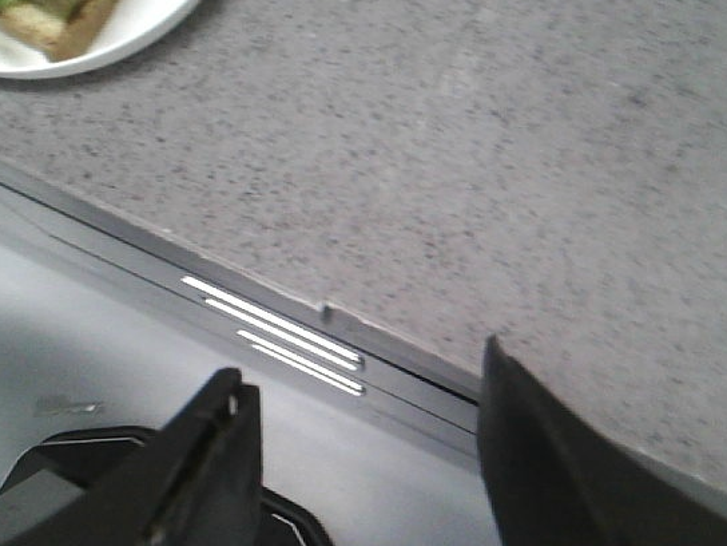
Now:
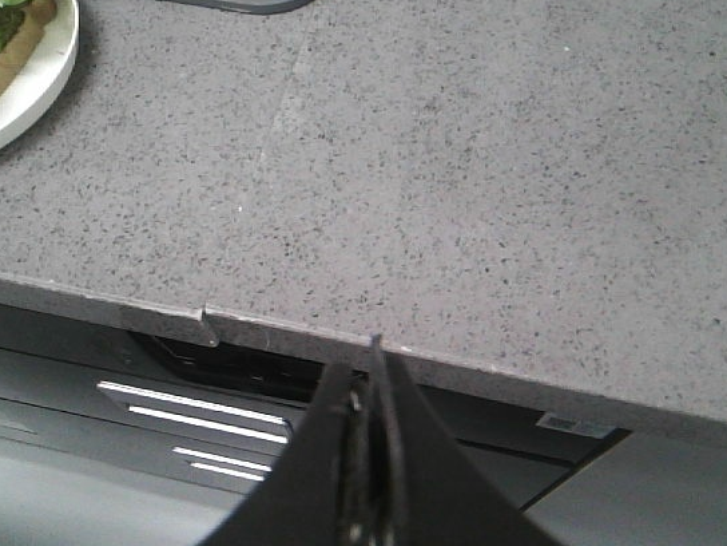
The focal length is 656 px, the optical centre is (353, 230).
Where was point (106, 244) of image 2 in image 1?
[230, 199]
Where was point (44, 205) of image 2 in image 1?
[169, 135]
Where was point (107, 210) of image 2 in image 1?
[237, 157]
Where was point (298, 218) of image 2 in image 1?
[448, 214]
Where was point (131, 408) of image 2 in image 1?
[208, 301]
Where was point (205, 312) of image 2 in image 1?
[326, 306]
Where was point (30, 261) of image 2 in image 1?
[146, 201]
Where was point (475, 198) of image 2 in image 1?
[666, 235]
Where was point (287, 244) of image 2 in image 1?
[431, 244]
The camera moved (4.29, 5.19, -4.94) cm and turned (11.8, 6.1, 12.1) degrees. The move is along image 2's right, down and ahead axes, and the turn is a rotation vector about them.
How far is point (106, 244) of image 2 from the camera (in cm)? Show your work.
Same point in image 1: (230, 199)
Lens distortion: small
With the camera's turn undone = (230, 199) rotated by (-11.8, -6.1, -12.1) degrees = (164, 371)
Parallax in y = 371 - 244 = 127 px
Pixels from centre = 371 - 230 = 141 px
Depth = (focal length * move down - pixels from centre * move ahead) / parallax = (656 * 5.19 - 141 * (-4.94)) / 127 = (3404.64 - (-696.54)) / 127 = 4101.18 / 127 = 32.3 cm
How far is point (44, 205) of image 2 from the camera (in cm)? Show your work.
Same point in image 1: (169, 135)
Lens distortion: small
With the camera's turn undone = (169, 135) rotated by (-11.8, -6.1, -12.1) degrees = (90, 319)
Parallax in y = 319 - 205 = 114 px
Pixels from centre = 319 - 230 = 89 px
Depth = (focal length * move down - pixels from centre * move ahead) / parallax = (656 * 5.19 - 89 * (-4.94)) / 114 = (3404.64 - (-439.66)) / 114 = 3844.3 / 114 = 33.7 cm
